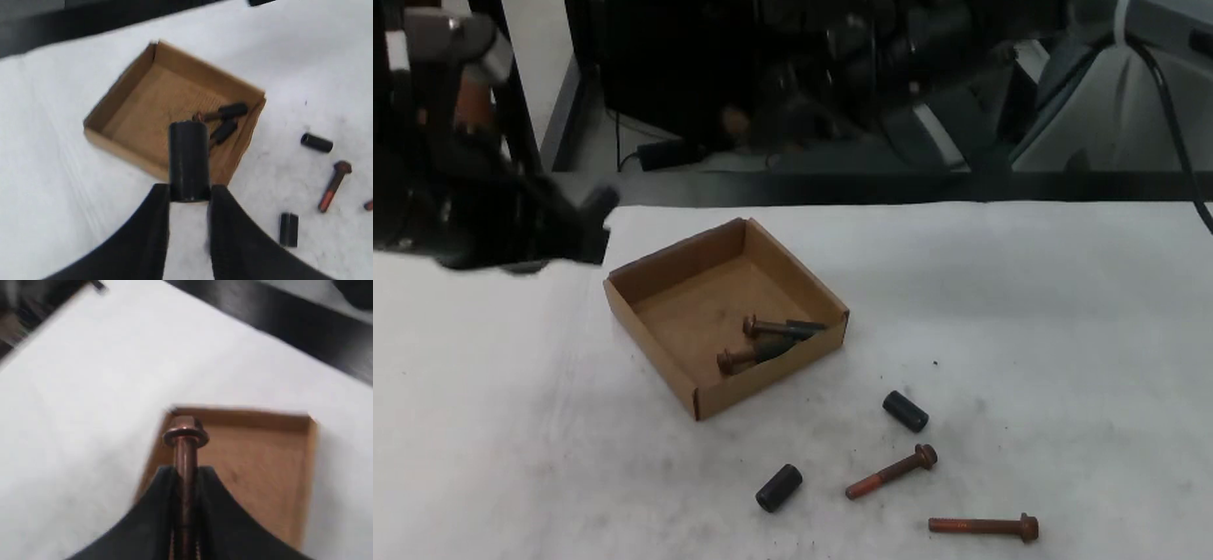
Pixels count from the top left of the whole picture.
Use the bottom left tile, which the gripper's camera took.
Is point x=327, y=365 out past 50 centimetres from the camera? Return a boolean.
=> false
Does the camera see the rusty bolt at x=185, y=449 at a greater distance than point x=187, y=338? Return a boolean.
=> false
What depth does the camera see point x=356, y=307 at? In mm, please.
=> Somewhere near 284 millimetres.
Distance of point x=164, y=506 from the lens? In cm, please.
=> The depth is 8.5 centimetres.
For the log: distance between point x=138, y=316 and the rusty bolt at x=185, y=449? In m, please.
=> Roughly 0.305 metres in a straight line.
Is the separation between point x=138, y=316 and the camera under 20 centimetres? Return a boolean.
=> false
